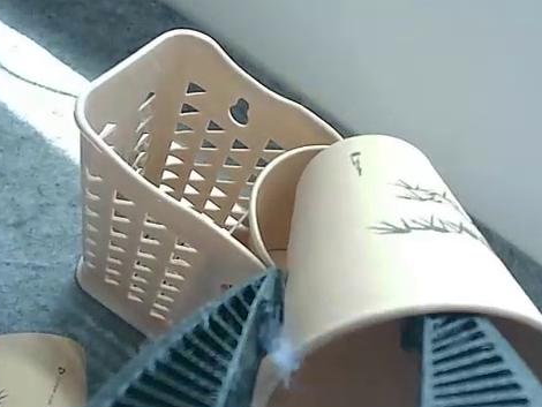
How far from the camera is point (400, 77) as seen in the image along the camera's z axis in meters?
0.39

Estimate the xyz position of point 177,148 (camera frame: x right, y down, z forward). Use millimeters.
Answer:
(-53, -31, 297)

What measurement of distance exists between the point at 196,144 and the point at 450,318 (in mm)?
207

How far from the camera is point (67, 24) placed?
41.2 cm

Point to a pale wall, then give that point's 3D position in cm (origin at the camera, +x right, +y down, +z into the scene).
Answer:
(453, 12), at (12.2, -12.9, 33.7)

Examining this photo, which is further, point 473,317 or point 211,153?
point 211,153

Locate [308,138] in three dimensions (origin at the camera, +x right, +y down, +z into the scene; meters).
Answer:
(0.017, -0.030, 0.240)

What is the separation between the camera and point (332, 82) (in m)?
0.43

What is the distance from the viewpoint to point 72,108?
37.8cm

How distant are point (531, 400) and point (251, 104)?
0.19 metres

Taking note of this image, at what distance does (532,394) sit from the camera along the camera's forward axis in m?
0.08

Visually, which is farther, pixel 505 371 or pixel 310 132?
pixel 310 132

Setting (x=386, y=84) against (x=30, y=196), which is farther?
(x=386, y=84)

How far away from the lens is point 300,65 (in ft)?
1.42

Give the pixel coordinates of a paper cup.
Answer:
[407,266]

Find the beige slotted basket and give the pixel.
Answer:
[159, 190]

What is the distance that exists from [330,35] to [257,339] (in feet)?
1.09

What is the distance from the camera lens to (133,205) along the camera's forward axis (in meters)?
0.21

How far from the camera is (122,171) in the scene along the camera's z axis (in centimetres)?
20.0

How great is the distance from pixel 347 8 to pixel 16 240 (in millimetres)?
269
